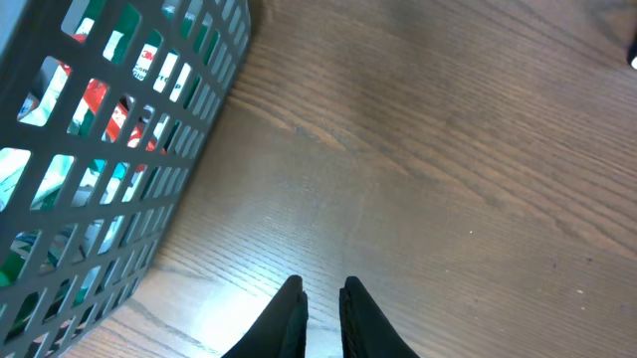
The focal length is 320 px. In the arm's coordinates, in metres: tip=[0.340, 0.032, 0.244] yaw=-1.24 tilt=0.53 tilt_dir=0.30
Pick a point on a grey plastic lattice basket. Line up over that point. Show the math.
Grey plastic lattice basket: pixel (83, 227)
Where the gripper would land: (315, 227)
Error right in the image ≈ -0.127 m
Error up in the image ≈ 0.012 m
Image right, in the arm's axes = (cos(yaw), sin(yaw)) = (cos(-1.24), sin(-1.24)) = (0.325, -0.946)
Image up, in the arm's axes = (-sin(yaw), cos(yaw)) = (0.946, 0.325)
Move = error right × image right + error up × image up = -0.127 × (0.325, -0.946) + 0.012 × (0.946, 0.325) = (-0.030, 0.124) m
Target = tip + move = (0.340, 0.032) + (-0.030, 0.124) = (0.310, 0.156) m
Length of the move = √((-0.030)² + 0.124²) = 0.128 m
Lined up to begin with (within 0.02 m)? 0.128 ≥ 0.02, so no
